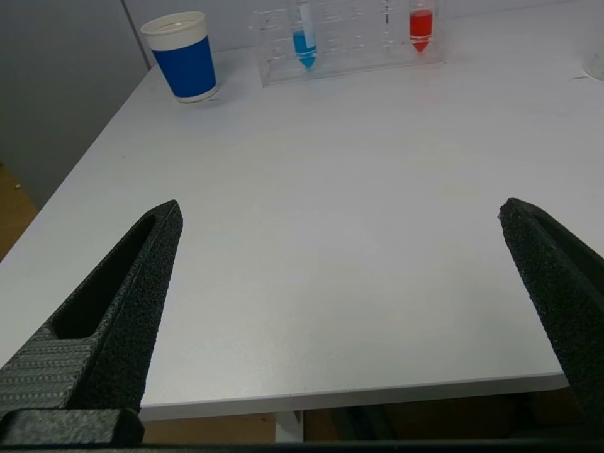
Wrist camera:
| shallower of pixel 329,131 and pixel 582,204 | Pixel 582,204. |
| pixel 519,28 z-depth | 56.6 centimeters. |
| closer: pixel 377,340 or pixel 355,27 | Pixel 377,340. |
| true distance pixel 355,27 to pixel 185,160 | 33.7 centimeters. |
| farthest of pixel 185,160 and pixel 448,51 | Pixel 448,51. |
